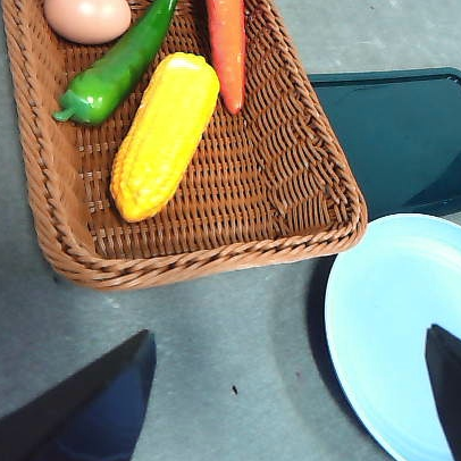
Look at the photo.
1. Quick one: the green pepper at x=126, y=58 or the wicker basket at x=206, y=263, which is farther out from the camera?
I'd go with the green pepper.
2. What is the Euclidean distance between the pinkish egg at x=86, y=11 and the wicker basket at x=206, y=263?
~8.6 in
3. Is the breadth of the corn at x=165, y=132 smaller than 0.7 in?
No
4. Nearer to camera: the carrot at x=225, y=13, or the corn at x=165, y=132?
The corn, it seems.
